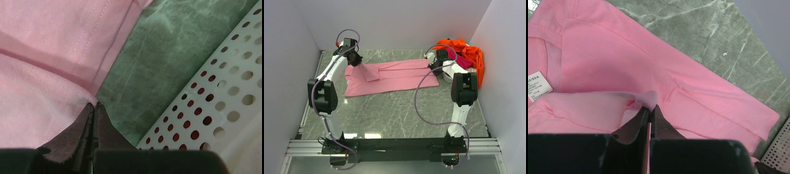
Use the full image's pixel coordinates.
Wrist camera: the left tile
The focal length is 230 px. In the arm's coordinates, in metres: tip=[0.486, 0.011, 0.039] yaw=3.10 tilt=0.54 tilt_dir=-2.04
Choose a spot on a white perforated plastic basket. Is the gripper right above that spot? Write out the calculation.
White perforated plastic basket: pixel (219, 110)
Where the gripper would land: (91, 100)
Gap right in the picture ≈ 0.068 m
Gap up in the picture ≈ 0.007 m, after correcting for the viewing angle (in raw pixels, the point is below the landing spot)
Picture right, in the arm's axes = (cos(yaw), sin(yaw)) = (cos(3.10), sin(3.10)) = (-0.999, 0.042)
Picture up, in the arm's axes = (-sin(yaw), cos(yaw)) = (-0.042, -0.999)
Move = gap right × picture right + gap up × picture up = 0.068 × (-0.999, 0.042) + 0.007 × (-0.042, -0.999) = (-0.068, -0.004) m
Target = tip + move = (0.486, 0.011) + (-0.068, -0.004) = (0.418, 0.007) m
Length of the move = √((-0.068)² + (-0.004)²) = 0.068 m
Lined up (within 0.02 m)? 0.068 ≥ 0.02, so no
